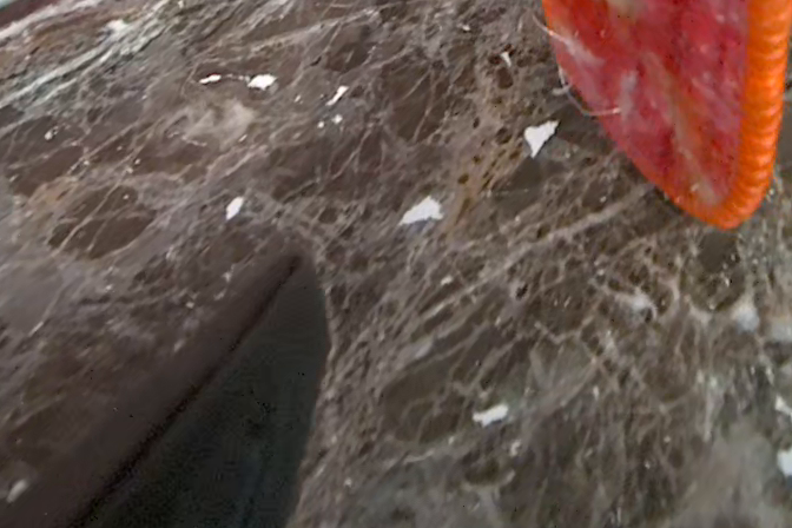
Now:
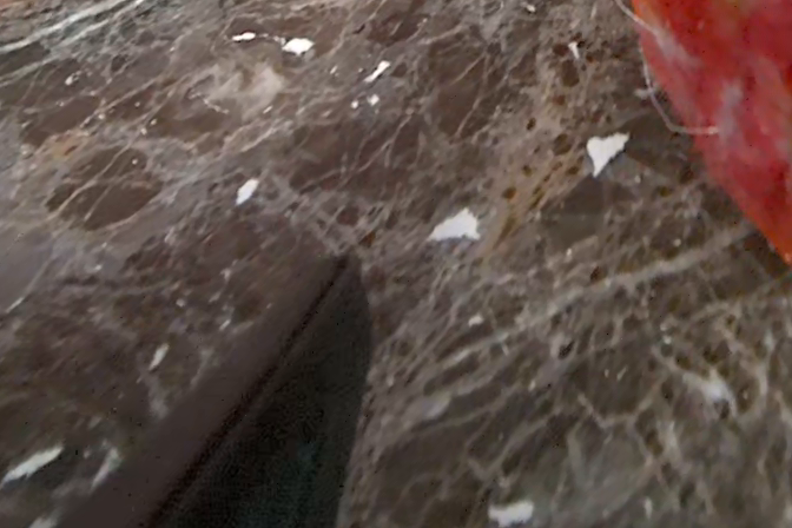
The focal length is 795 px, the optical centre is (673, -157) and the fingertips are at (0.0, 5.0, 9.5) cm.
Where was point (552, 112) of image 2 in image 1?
[492, 111]
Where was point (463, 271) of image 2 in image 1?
[432, 244]
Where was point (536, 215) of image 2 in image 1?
[488, 193]
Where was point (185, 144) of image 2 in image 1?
[171, 176]
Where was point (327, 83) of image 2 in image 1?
[293, 110]
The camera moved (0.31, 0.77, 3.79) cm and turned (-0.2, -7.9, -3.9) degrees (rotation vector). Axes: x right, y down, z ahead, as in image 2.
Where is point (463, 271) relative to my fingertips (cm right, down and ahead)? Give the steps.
Match in image 1: (432, 244)
Lens distortion: small
Without the rotation = (432, 244) rotated by (0.2, 7.9, 3.9) degrees = (522, 214)
Shift in x = 522 - 463 = 59 px
Pixels from centre = 522 - 673 = -151 px
Depth = (focal length * move right - pixels from centre * move ahead) / shift = (795 * 0.31 - (-151) * 3.79) / 59 = (246.45 - (-572.29)) / 59 = 818.74 / 59 = 13.9 cm
Right of the camera ≈ -3.7 cm
Down from the camera ≈ 7.0 cm
Offset = (right, down, depth) - fingertips = (-3.7, 7.0, 13.9) - (0.0, 5.0, 9.5) = (-3.7, 2.0, 4.4) cm
Would the fingertips close on that exact spot? no
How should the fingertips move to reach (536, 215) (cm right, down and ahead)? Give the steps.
Match in image 1: (488, 193)
Lens distortion: small
Without the rotation = (488, 193) rotated by (0.2, 7.9, 3.9) degrees = (578, 172)
Shift in y = 172 - 215 = -43 px
Pixels from centre = 172 - (-157) = 329 px
Depth = (focal length * move down - pixels from centre * move ahead) / shift = (795 * 0.77 - 329 * 3.79) / (-43) = (612.15 - 1246.91) / (-43) = -634.76 / (-43) = 14.8 cm
Right of the camera ≈ -2.5 cm
Down from the camera ≈ 6.5 cm
Offset = (right, down, depth) - fingertips = (-2.5, 6.5, 14.8) - (0.0, 5.0, 9.5) = (-2.5, 1.5, 5.3) cm
Would the fingertips close on that exact spot? no
